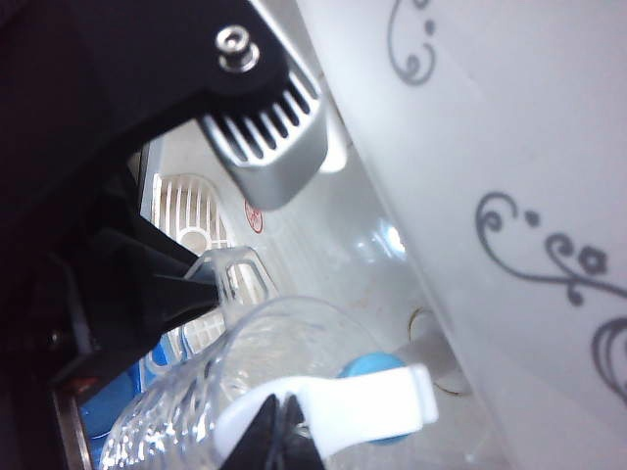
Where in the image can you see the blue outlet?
[370, 368]

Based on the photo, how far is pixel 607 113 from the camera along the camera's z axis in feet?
0.200

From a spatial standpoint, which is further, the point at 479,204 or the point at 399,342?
the point at 399,342

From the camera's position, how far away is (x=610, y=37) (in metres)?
0.058

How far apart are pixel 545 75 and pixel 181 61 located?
5.8cm

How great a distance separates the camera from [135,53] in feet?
0.254

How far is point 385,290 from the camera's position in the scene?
18.1cm

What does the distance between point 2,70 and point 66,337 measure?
2.26 inches

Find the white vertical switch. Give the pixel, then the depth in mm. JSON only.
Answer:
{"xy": [342, 406], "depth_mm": 97}

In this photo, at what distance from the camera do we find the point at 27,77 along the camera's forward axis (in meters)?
0.083

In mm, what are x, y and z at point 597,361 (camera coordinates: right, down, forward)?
(44, 20, 71)

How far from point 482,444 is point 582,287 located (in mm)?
105

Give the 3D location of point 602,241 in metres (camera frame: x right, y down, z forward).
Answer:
(0.042, 0.001, 0.066)

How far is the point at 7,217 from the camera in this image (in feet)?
0.251

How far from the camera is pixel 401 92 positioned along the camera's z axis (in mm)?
92

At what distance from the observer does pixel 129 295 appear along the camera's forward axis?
117 millimetres

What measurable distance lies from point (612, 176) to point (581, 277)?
0.054ft

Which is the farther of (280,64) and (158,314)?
(158,314)

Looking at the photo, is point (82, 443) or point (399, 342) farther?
point (399, 342)

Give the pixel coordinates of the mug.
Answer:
(236,383)
